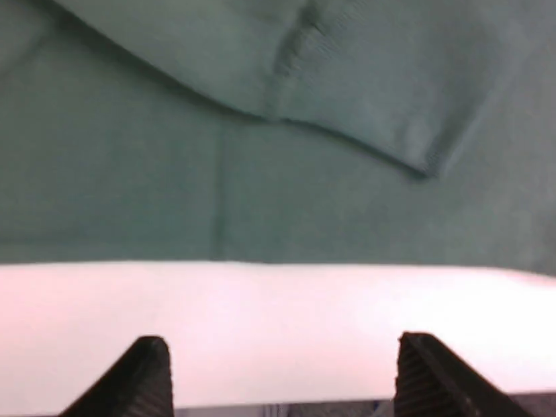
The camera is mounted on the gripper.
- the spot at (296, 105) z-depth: 18.3 centimeters.
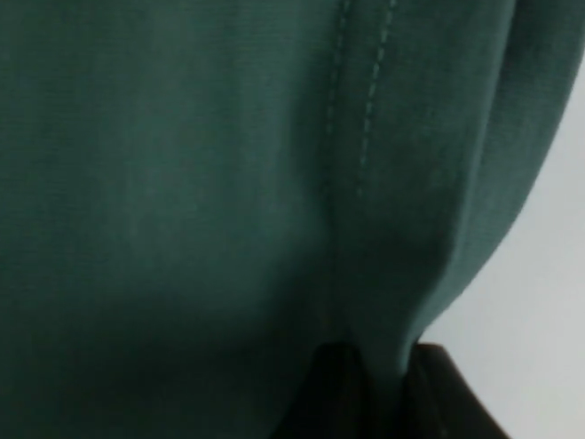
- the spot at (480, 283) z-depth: 12.4 centimeters.
